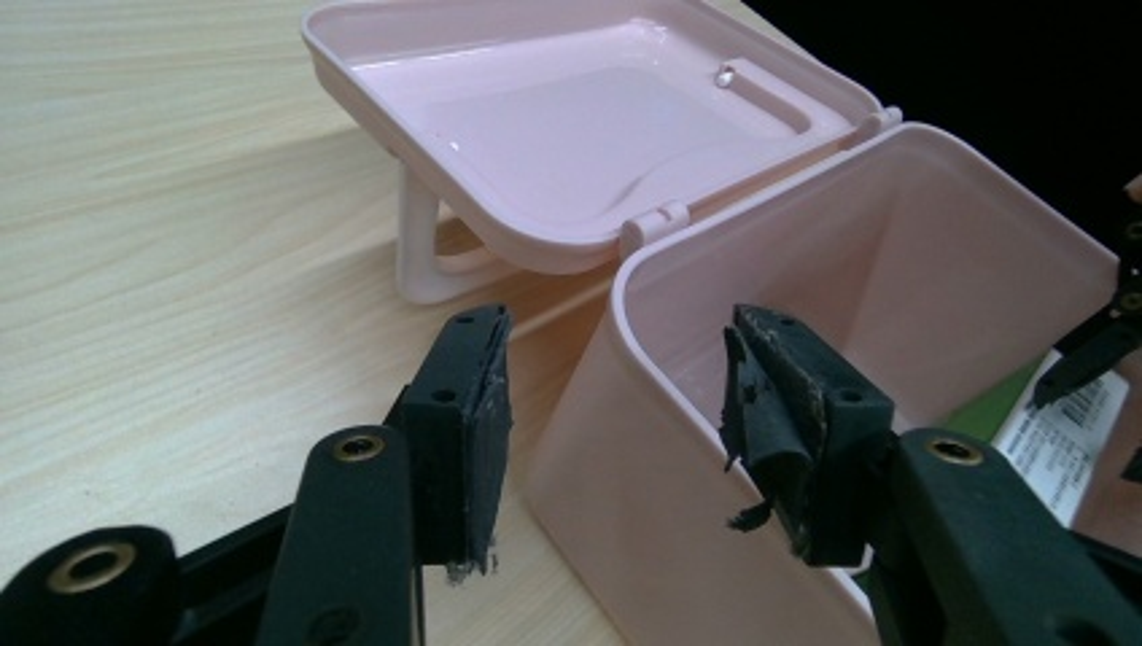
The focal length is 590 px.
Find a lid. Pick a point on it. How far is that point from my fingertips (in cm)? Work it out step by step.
Where the fingertips would meet: pixel (620, 361), depth ≈ 11.4 cm
Lid: pixel (596, 114), depth ≈ 25.8 cm
Ahead = object depth - fingertip depth = 25.8 - 11.4 = 14.4 cm
Right of the fingertips ≈ 0.2 cm
Down from the fingertips ≈ -10.0 cm
Straight-line distance = sqrt(ahead^2 + right^2 + down^2) = sqrt(14.4^2 + 0.2^2 + (-10.0)^2) = 17.5 cm
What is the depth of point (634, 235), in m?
0.160
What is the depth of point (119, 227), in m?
0.259
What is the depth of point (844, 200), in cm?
24.5
